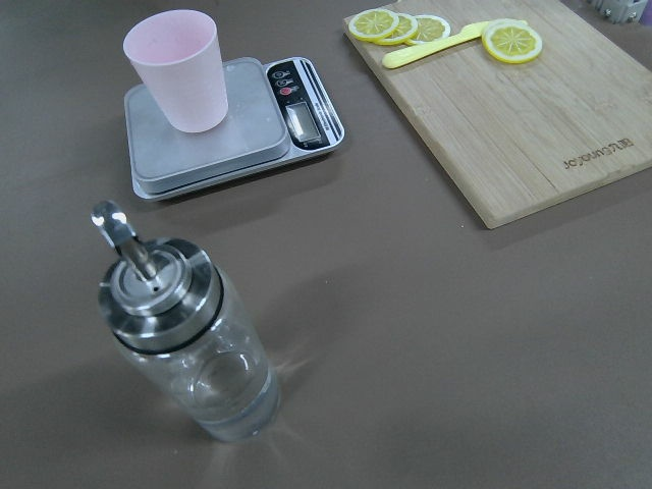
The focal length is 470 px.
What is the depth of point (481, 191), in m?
0.40
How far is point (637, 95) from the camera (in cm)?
45.1
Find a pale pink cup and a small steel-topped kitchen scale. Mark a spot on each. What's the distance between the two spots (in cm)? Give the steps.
Pale pink cup: at (170, 48), depth ≈ 42.5 cm
Small steel-topped kitchen scale: at (281, 121), depth ≈ 44.1 cm
Gap across the image ≈ 11.6 cm
Depth gap = 44.1 - 42.5 = 1.6 cm
Total distance = √(gap across the image² + depth gap²) = √(11.6² + 1.6²) = 11.7 cm
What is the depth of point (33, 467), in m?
0.33
